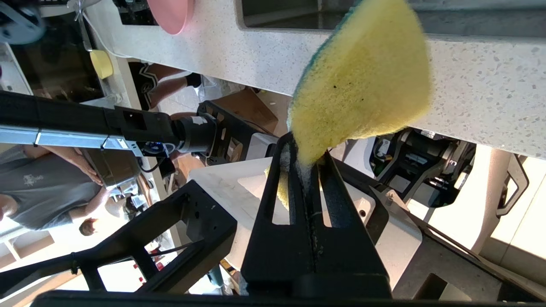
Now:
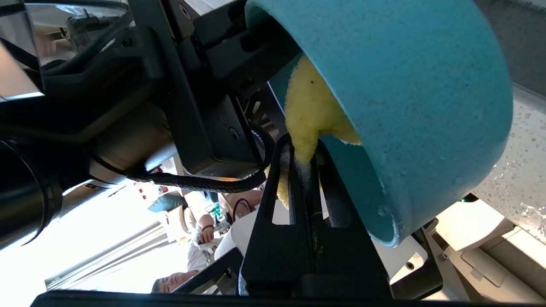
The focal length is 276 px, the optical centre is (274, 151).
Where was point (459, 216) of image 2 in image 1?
[448, 222]
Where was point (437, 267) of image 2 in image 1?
[383, 206]
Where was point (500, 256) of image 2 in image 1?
[514, 264]
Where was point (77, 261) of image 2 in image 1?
out of view
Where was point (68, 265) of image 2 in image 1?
out of view
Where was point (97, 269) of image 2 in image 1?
out of view
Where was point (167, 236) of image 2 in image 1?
out of view
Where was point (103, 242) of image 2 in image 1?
out of view
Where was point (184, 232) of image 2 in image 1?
out of view
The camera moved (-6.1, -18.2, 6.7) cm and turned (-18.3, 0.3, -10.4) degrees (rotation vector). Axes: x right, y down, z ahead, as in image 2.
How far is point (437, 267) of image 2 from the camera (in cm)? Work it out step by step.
Match in image 1: (383, 206)
Lens distortion: small
With the camera's turn undone = (383, 206) rotated by (18.3, -0.3, 10.4) degrees = (375, 136)
Shift in y = 136 - 267 = -131 px
Pixels from centre = 136 - 151 = -15 px
Depth = (focal length × move down - pixels from centre × move ahead) / shift = (276 × (-18.2) - (-15) × 6.7) / (-131) = (-5023.2 - (-100.5)) / (-131) = -4922.7 / (-131) = 37.6 cm
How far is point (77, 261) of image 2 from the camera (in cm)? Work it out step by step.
Match in image 1: out of view, so can't triangulate
Depth ≈ 388.5 cm
